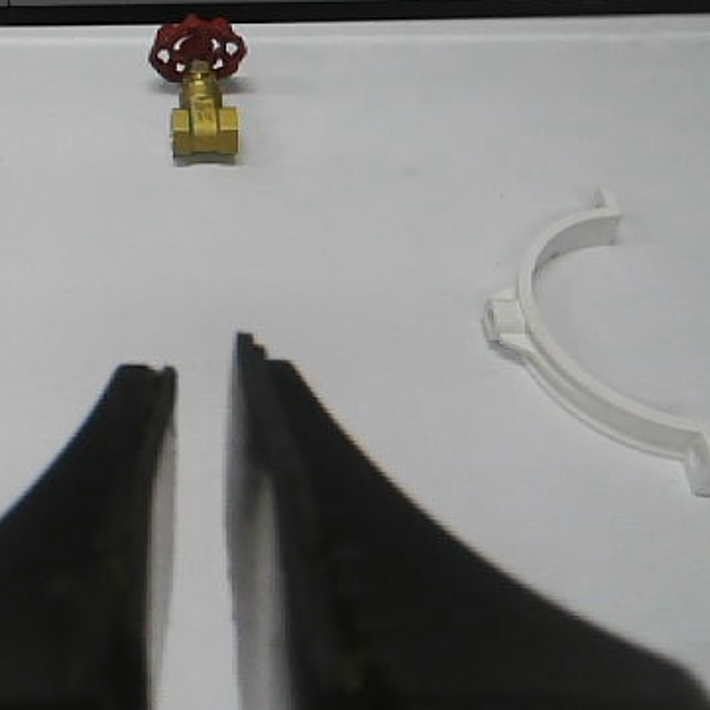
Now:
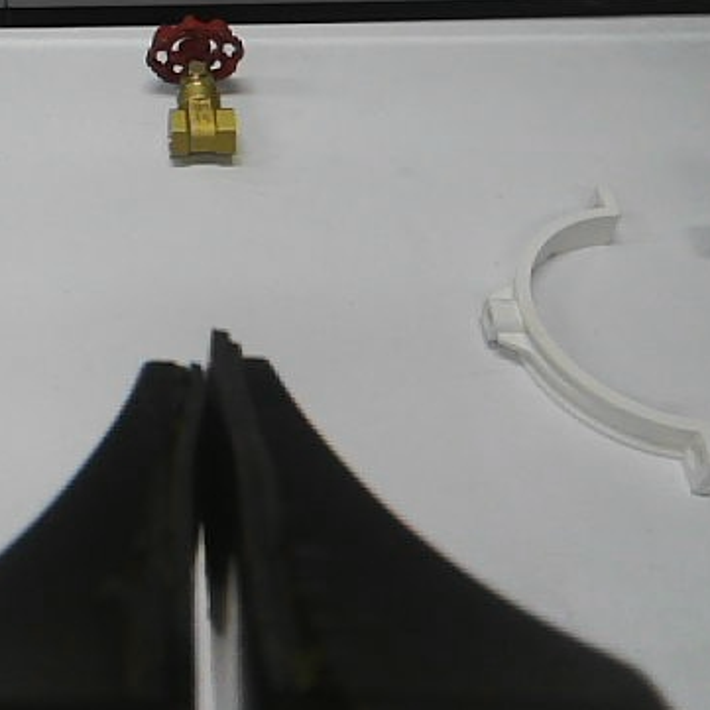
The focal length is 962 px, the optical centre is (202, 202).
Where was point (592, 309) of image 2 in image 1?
[594, 310]
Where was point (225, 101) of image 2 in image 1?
[227, 100]
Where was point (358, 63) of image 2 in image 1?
[360, 62]
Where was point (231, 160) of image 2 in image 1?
[233, 159]
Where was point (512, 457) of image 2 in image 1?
[513, 457]
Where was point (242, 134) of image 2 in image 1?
[245, 133]
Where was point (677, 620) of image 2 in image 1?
[677, 620]
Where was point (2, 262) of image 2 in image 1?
[5, 262]
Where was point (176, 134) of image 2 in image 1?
[178, 133]
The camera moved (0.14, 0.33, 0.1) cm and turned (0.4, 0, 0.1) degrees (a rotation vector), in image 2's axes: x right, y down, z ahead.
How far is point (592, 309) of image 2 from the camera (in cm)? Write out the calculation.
Same point in image 1: (594, 310)
Lens distortion: small
Corrected for the turn = (594, 310) rotated by (-0.4, 0, -0.1) degrees = (595, 316)
Disparity in y = 316 - 309 = 7 px, too small to triangulate
Depth by eye: about 43.4 cm
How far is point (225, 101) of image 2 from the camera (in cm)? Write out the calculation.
Same point in image 1: (227, 100)
Lens distortion: small
Corrected for the turn = (227, 100) rotated by (-0.4, 0, -0.1) degrees = (227, 107)
Disparity in y = 107 - 101 = 6 px, too small to triangulate
Depth by eye: about 53.3 cm
